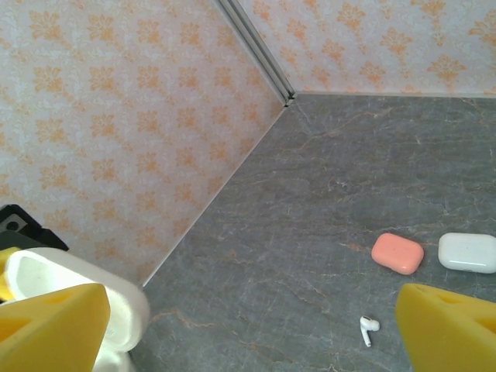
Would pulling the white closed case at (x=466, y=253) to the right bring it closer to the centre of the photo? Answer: No.
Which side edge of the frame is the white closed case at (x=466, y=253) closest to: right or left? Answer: Right.
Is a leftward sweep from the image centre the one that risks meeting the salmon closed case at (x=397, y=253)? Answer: No.
